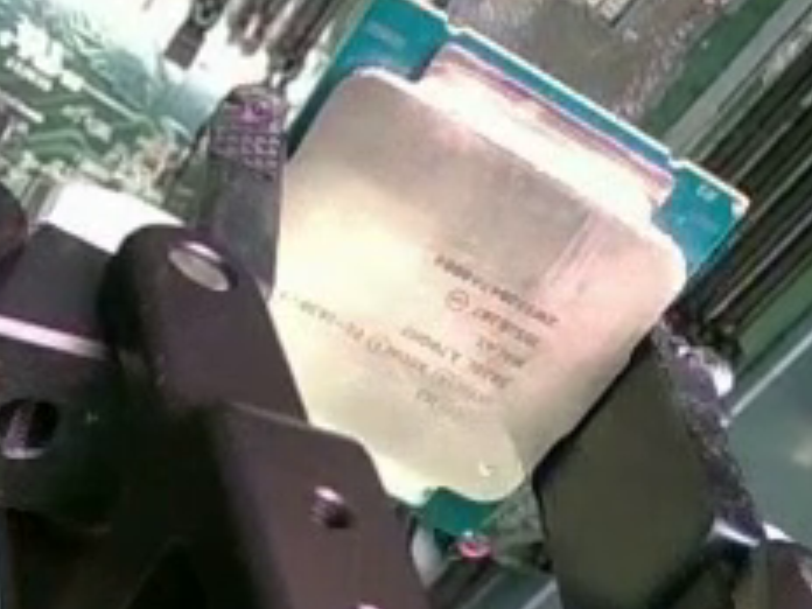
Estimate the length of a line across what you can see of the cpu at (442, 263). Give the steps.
Real size: about 4.2 cm
Endpoints: (284, 162), (614, 373)
Size in the image = sqrt((614 - 284)^2 + (373 - 162)^2) = 392 px
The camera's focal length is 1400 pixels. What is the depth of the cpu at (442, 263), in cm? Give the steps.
Distance from the camera = focal length * real size / size in the image = 1400 * 4.2 / 392 = 15.0 cm
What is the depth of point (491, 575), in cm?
40.0
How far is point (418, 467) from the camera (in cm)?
15.6
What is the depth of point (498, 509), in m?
0.161
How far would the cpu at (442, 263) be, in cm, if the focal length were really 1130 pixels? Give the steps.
Distance from the camera = focal length * real size / size in the image = 1130 * 4.2 / 392 = 12.1 cm
